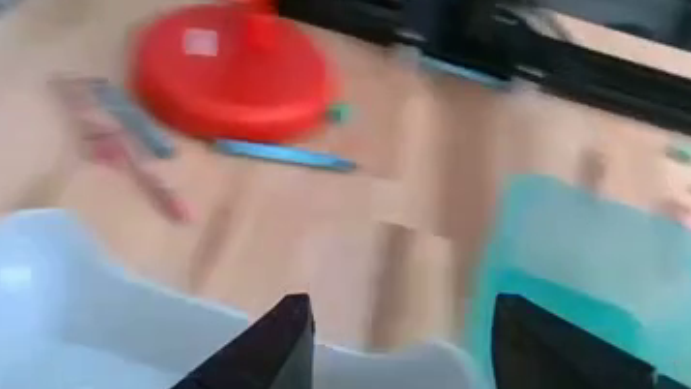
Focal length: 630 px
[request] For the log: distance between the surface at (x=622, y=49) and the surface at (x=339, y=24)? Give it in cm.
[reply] 30.5
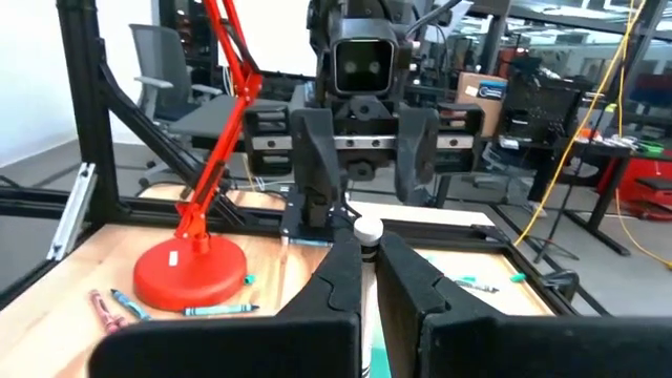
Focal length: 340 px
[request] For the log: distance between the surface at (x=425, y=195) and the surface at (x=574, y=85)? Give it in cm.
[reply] 129.7
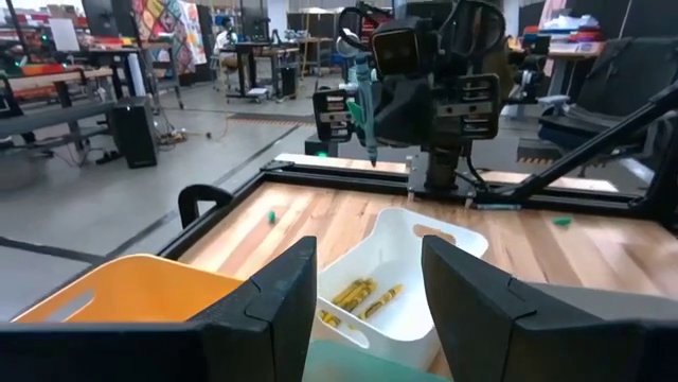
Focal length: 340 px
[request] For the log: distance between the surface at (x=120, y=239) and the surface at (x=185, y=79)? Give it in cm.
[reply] 403.0
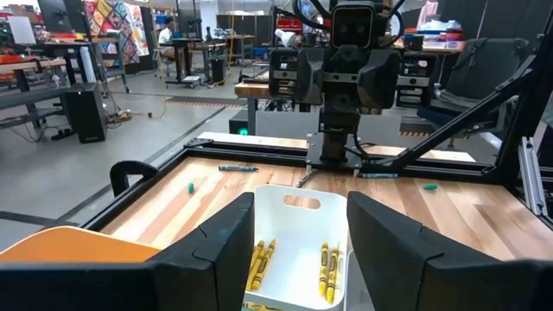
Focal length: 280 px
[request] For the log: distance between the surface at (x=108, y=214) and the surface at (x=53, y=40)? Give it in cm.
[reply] 414.0
